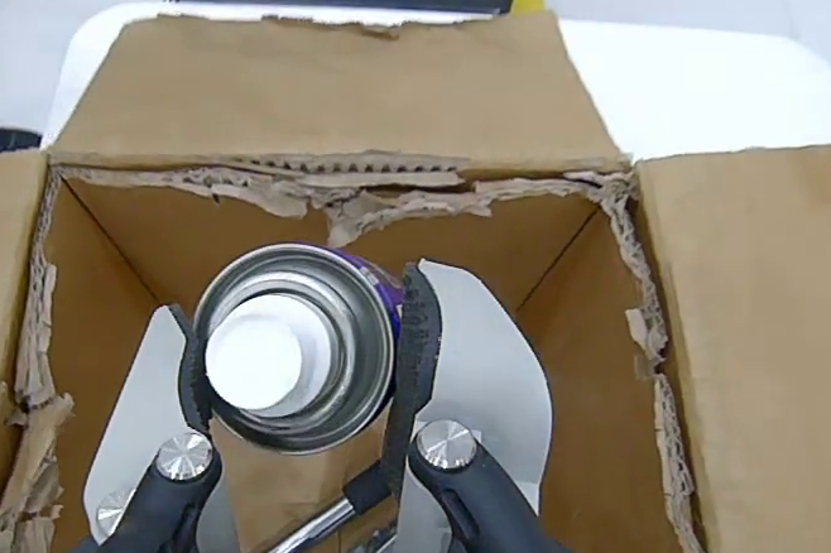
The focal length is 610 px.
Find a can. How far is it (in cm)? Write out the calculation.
Location: (297, 327)
Opposite edges: (283, 453), (304, 244)
Span in pixels = sqrt((304 - 283)**2 + (453 - 244)**2) = 210 px
Real span ~ 3.9 cm
Distance from the camera = focal length * real span / span in pixels = 610 * 3.9 / 210 = 11.3 cm
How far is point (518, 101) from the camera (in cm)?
25.2
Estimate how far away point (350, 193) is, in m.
0.241
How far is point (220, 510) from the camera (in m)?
0.092
